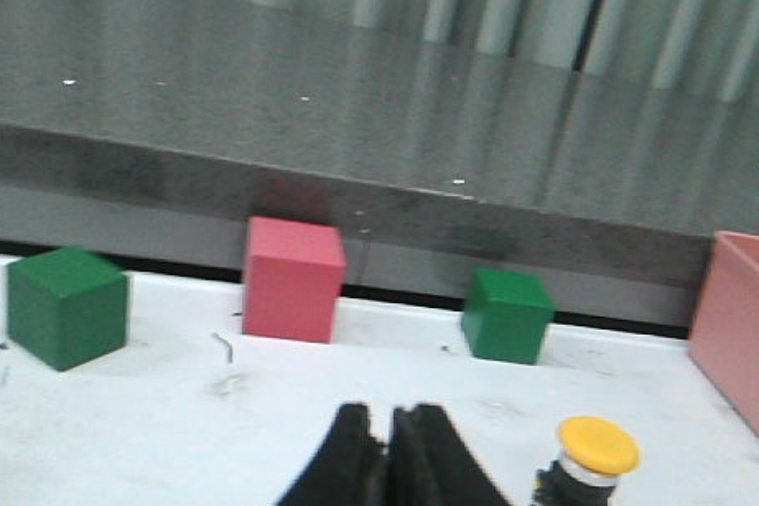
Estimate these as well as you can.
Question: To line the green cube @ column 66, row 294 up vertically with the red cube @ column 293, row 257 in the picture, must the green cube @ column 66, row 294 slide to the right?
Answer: Yes.

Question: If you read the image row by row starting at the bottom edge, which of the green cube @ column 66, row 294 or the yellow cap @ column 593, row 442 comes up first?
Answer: The yellow cap.

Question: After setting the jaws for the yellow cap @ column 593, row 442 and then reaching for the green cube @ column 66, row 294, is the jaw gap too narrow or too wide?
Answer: Too narrow.

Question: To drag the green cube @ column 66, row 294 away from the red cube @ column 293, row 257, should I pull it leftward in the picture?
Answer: Yes.

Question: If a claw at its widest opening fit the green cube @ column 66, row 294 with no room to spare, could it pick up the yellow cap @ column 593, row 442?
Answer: Yes.

